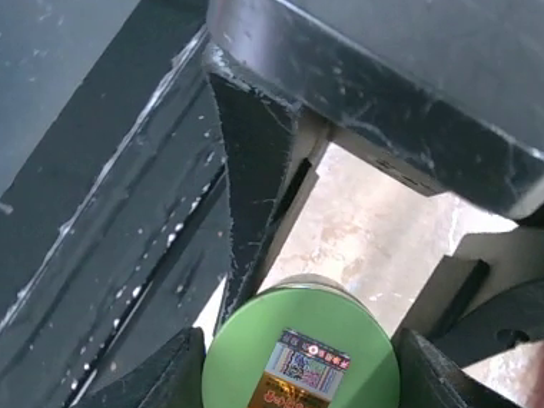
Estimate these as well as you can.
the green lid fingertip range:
12 millimetres
